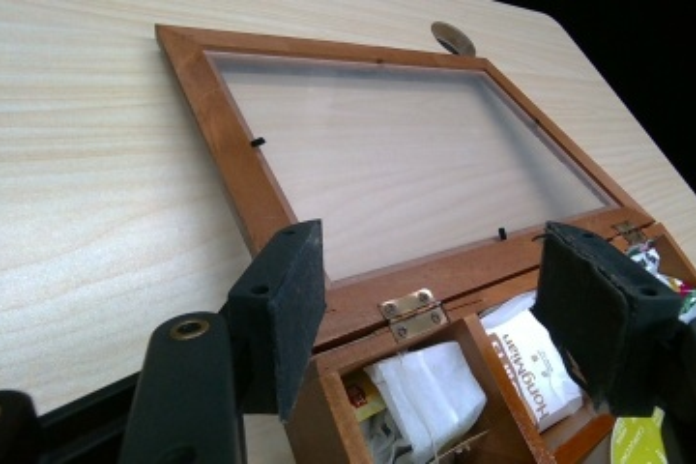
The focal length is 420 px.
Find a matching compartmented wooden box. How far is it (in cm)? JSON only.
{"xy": [381, 140], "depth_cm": 27.1}
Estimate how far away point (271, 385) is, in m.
0.073
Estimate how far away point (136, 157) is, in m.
0.188
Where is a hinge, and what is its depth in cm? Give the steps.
Pixel: (414, 314)
Edge pixels: (406, 296), (422, 333)
Span in pixels = √((422 − 406)² + (333 − 296)²) = 40 px
Actual span ≈ 1.5 cm
Depth = focal length × actual span / span in pixels = 420 × 1.5 / 40 = 15.8 cm
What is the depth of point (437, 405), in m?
0.143
